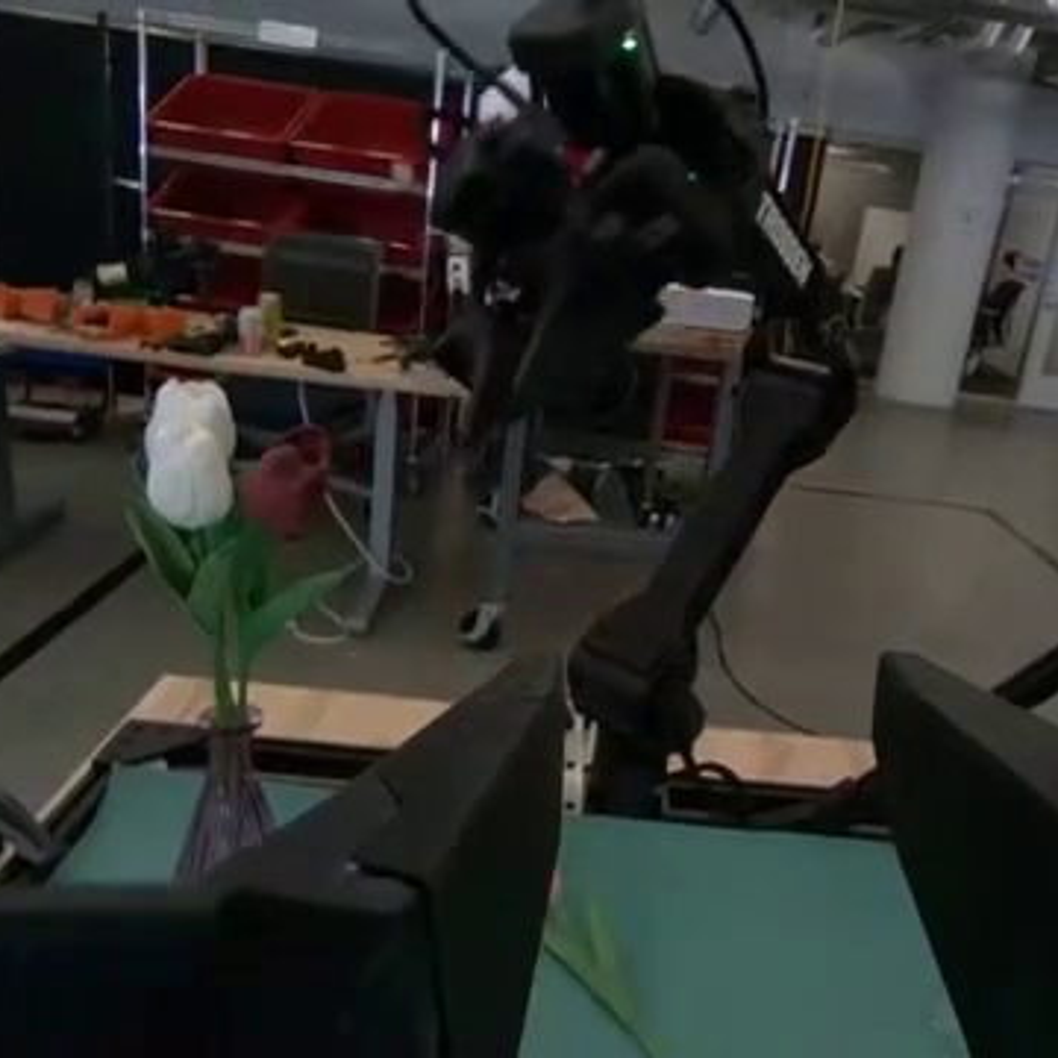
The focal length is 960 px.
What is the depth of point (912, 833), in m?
0.094
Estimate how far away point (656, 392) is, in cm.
352.2
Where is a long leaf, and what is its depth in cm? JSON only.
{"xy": [157, 539], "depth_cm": 44.5}
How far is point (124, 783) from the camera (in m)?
0.664
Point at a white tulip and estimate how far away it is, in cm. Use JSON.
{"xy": [189, 468], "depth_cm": 41.3}
